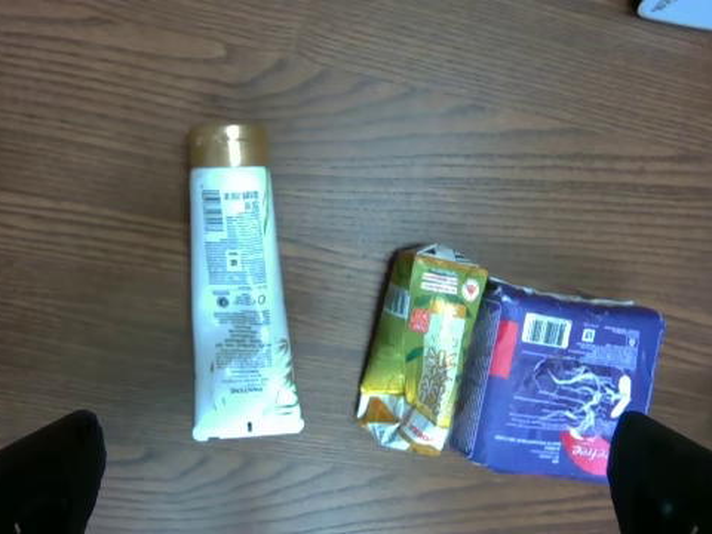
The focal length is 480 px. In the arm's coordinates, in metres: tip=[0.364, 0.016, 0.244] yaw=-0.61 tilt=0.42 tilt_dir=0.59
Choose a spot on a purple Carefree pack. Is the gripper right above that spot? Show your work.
Purple Carefree pack: at (564, 349)
Spot straight below the gripper: (288, 290)
Gap right in the image ≈ 0.179 m
Gap up in the image ≈ -0.032 m
Image right, in the arm's axes = (cos(yaw), sin(yaw)) = (cos(-0.61), sin(-0.61)) = (0.820, -0.573)
Image up, in the arm's axes = (-sin(yaw), cos(yaw)) = (0.573, 0.820)
Move = gap right × image right + gap up × image up = 0.179 × (0.820, -0.573) + (-0.032) × (0.573, 0.820) = (0.128, -0.129) m
Goal = tip + move = (0.364, 0.016) + (0.128, -0.129) = (0.492, -0.113) m
Length of the move = √(0.128² + (-0.129)²) = 0.182 m
Lined up (within 0.02 m)? 0.182 ≥ 0.02, so no
